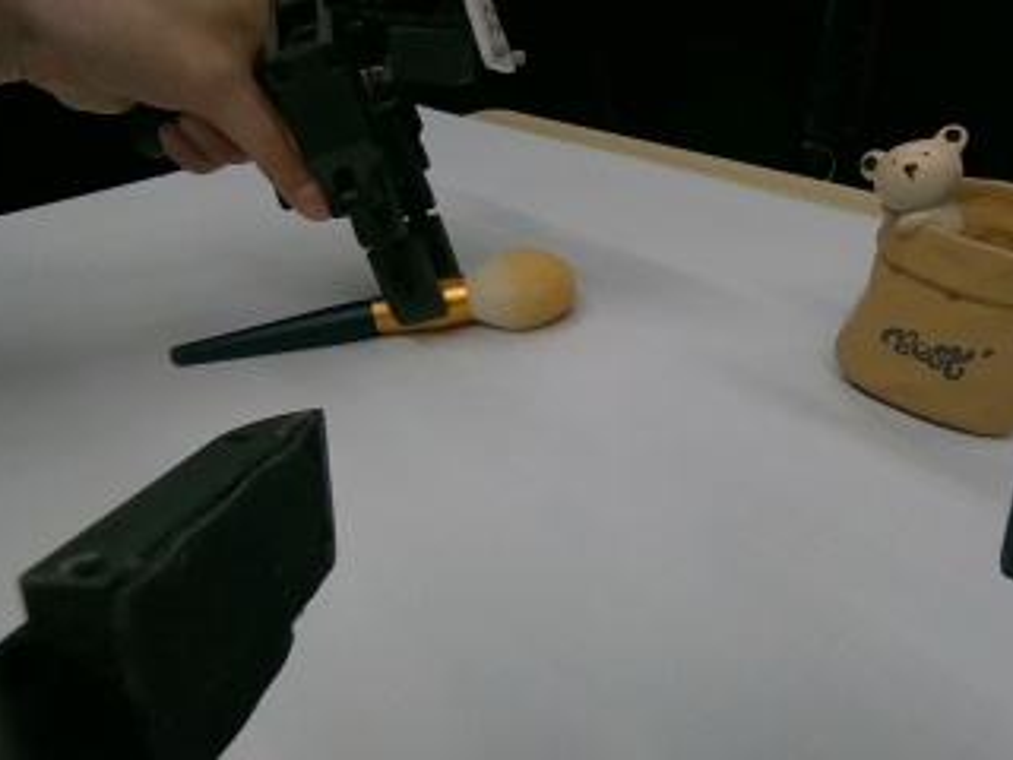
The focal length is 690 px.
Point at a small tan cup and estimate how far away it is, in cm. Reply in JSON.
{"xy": [960, 334], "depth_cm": 24.3}
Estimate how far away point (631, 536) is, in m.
0.23
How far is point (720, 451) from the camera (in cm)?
26.1
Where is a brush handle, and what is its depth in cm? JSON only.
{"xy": [333, 324], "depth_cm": 32.4}
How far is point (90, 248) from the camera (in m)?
0.43
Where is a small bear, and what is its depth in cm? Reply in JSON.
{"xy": [913, 172], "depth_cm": 23.2}
